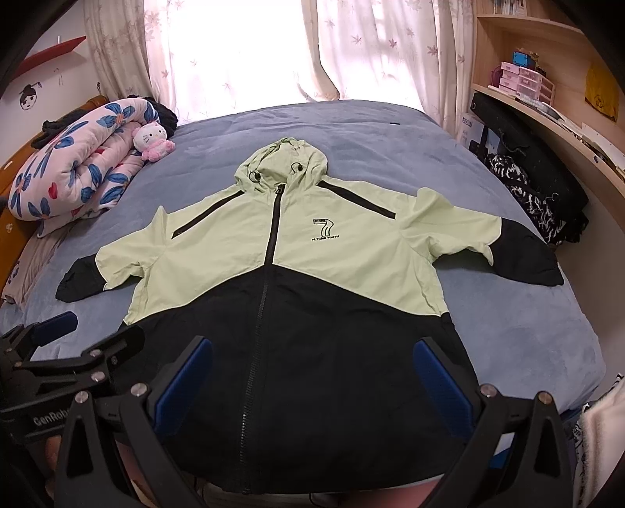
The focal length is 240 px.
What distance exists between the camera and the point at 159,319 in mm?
339

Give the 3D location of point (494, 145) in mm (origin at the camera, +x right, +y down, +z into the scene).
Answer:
(909, -621, 815)

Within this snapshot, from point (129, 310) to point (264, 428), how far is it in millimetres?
339

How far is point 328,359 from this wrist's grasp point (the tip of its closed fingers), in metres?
0.18

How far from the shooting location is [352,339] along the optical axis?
30.6 cm

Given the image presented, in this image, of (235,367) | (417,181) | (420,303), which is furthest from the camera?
(417,181)

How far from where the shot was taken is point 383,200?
503 mm

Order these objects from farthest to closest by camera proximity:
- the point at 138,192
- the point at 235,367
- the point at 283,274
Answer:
the point at 138,192 → the point at 283,274 → the point at 235,367

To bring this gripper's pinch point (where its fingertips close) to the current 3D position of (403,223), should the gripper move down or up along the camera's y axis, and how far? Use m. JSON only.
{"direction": "up", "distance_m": 0.125}

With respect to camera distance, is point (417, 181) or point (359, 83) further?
point (359, 83)

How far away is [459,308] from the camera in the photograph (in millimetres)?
320

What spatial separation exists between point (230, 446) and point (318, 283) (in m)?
0.26

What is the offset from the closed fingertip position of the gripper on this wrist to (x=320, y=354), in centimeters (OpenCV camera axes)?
(0.8, 7.2, 16.4)

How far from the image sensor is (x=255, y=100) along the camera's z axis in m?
1.10

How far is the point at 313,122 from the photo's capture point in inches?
33.81

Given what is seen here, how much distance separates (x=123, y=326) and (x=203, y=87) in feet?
4.46

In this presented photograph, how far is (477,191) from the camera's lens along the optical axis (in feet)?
1.70

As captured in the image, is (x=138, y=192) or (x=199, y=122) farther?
(x=199, y=122)

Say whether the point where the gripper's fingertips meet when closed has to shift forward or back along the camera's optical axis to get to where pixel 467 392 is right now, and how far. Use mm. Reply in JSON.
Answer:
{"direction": "back", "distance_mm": 65}

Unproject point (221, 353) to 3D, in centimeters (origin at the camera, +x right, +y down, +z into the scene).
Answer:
(-12.6, 11.6, 29.5)

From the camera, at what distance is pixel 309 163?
0.58 metres

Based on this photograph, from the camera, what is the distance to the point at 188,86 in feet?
3.10

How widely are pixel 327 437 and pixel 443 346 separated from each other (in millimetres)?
184

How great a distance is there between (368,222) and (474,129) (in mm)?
1153

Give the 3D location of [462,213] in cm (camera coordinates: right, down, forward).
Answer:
(34.5, -12.7, 46.3)

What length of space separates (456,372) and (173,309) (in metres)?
0.41

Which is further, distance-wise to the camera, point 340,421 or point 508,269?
point 508,269
